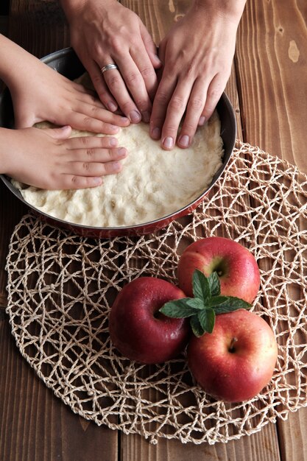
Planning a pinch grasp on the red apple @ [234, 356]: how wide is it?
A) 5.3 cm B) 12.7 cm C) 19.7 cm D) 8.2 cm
D) 8.2 cm
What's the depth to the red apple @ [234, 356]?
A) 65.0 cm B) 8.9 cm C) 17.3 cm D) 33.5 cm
A) 65.0 cm
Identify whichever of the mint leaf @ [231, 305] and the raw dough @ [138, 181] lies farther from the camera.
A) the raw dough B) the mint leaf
A) the raw dough
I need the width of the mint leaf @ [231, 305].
1.3 cm
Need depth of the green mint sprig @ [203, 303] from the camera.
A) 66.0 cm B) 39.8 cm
A) 66.0 cm
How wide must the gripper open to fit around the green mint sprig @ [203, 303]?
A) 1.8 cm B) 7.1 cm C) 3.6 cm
B) 7.1 cm
